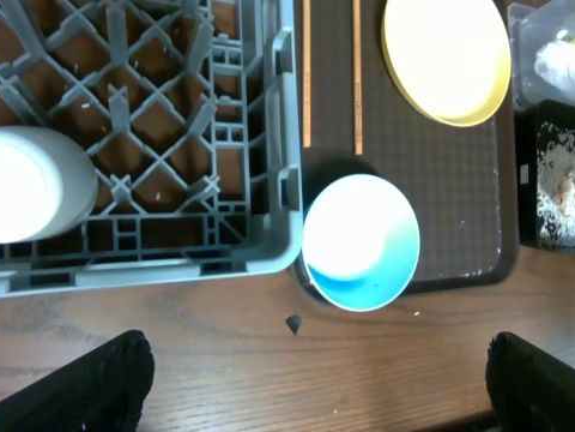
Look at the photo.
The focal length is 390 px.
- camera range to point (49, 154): 21.3 cm
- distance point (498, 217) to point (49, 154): 46.0 cm
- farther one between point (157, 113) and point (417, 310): point (417, 310)
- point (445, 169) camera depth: 43.3 cm
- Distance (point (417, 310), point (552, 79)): 34.1 cm
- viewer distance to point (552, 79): 46.8 cm
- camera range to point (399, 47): 41.1 cm
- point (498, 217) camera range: 46.1 cm
